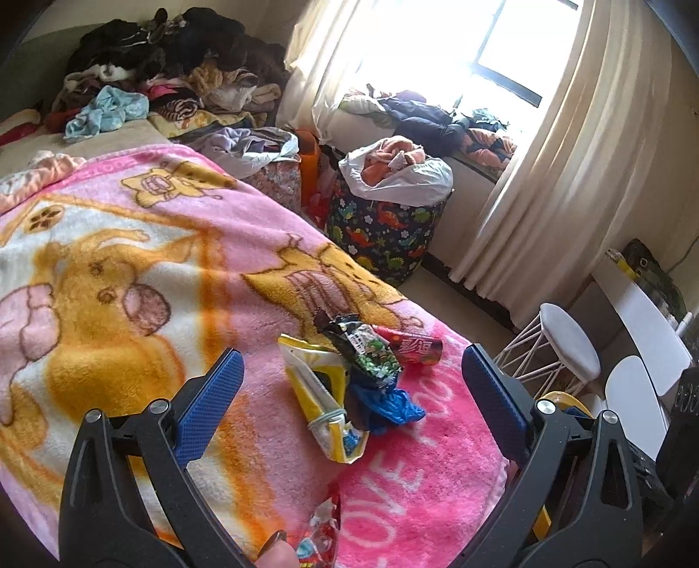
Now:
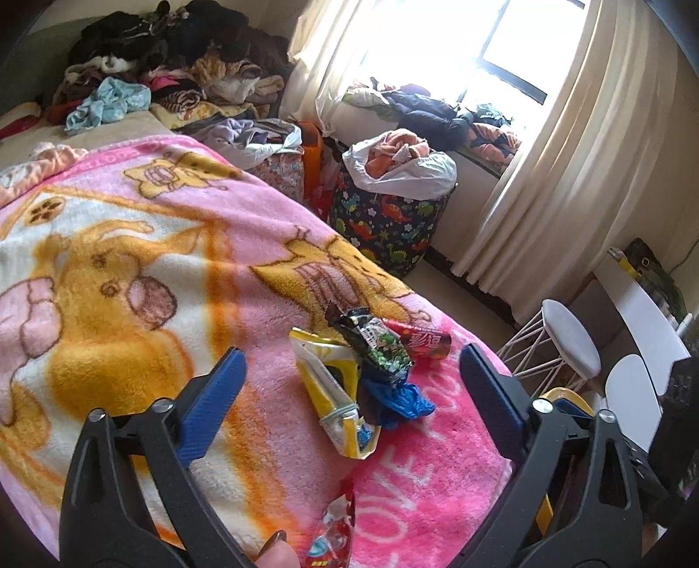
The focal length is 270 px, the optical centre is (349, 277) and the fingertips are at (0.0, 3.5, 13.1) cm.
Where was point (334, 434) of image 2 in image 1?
[322, 439]
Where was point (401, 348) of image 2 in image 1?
[390, 354]
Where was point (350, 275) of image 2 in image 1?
[341, 283]
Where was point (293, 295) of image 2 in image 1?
[283, 302]
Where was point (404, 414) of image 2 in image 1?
[393, 419]
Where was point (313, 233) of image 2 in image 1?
[305, 241]
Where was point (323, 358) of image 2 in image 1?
[312, 364]
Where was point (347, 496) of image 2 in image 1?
[333, 499]
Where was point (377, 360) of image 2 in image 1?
[365, 366]
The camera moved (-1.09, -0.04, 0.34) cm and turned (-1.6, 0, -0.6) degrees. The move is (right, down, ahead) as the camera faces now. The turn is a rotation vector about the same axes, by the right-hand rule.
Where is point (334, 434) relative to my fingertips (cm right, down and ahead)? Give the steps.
Match in image 1: (322, 439)
Lens distortion: too large to triangulate
Depth ≈ 17.5 cm
Right of the camera ≈ -1.1 cm
Down from the camera ≈ 11.6 cm
From the fingertips = (right, down, depth) - fingertips = (-1.1, 11.6, 17.5) - (0.0, 3.5, 13.1) = (-1.1, 8.1, 4.4) cm
Between the fingers? no
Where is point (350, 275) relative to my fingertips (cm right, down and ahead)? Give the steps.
Match in image 1: (341, 283)
Lens distortion: small
Without the rotation = (341, 283) rotated by (1.6, 0, 0.6) degrees = (341, 275)
Parallax in x = 341 - 350 = -9 px, too small to triangulate
Depth ≈ 31.5 cm
Right of the camera = (x - centre x) · depth / focal length = (350 - 349) · 31.5 / 270 = 0.1 cm
Down from the camera = (y - centre y) · depth / focal length = (275 - 277) · 31.5 / 270 = -0.2 cm
From the fingertips = (right, down, depth) - fingertips = (0.1, -0.2, 31.5) - (0.0, 3.5, 13.1) = (0.1, -3.7, 18.4) cm
Between the fingers? no
